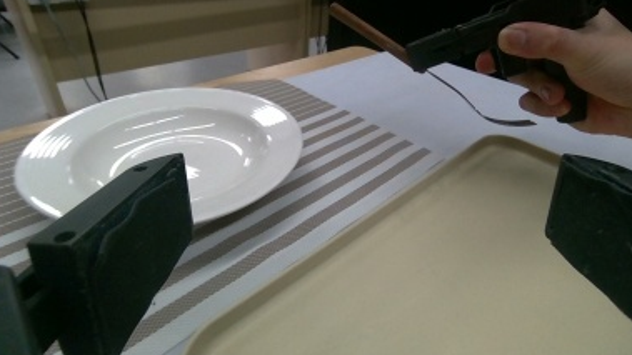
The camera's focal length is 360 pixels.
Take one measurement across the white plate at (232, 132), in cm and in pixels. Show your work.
Physical size ≈ 20.6 cm
Opposite edges: (20, 155), (299, 155)
Size in pixels = 299 - 20 = 279 px
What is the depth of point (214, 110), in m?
0.369
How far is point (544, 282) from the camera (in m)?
0.242
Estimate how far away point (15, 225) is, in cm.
25.4
